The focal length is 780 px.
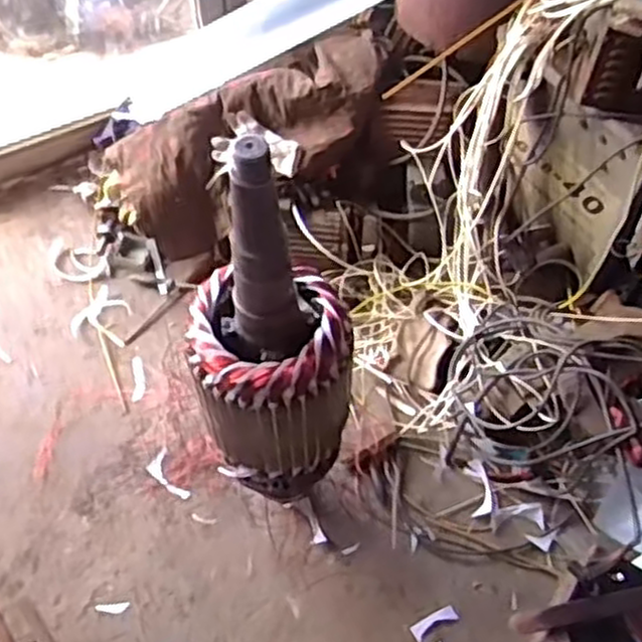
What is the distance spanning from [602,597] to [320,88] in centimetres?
112.2

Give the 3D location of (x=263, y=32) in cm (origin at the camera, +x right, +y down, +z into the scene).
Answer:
(-12.8, -65.6, 181.8)

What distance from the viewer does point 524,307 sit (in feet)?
5.204

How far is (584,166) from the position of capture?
1.511m

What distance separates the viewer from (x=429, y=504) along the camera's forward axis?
1.521m

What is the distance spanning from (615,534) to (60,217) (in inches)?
56.77

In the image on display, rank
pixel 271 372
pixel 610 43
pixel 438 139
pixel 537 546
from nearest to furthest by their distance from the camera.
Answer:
pixel 271 372
pixel 610 43
pixel 537 546
pixel 438 139

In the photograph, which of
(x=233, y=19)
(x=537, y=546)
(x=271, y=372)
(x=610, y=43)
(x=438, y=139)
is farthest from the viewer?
(x=233, y=19)

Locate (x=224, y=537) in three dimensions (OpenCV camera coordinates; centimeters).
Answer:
(-17.9, 41.2, 150.5)

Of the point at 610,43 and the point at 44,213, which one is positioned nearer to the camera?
the point at 610,43

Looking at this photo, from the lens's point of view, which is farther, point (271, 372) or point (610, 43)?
point (610, 43)

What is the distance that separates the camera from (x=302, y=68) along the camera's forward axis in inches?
67.88

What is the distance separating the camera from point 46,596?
4.801ft

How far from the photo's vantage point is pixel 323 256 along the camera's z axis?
1621mm

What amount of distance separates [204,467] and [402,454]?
1.288 ft

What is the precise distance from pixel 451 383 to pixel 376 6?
86.6 cm

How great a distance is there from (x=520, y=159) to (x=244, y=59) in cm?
66.8

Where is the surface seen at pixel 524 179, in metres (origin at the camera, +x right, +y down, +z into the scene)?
(0.442, -0.306, 1.669)

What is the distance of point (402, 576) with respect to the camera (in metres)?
1.436

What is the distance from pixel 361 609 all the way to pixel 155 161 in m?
0.999

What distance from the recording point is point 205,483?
1.564 m

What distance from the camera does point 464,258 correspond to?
168.5 cm

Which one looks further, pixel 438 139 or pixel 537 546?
pixel 438 139
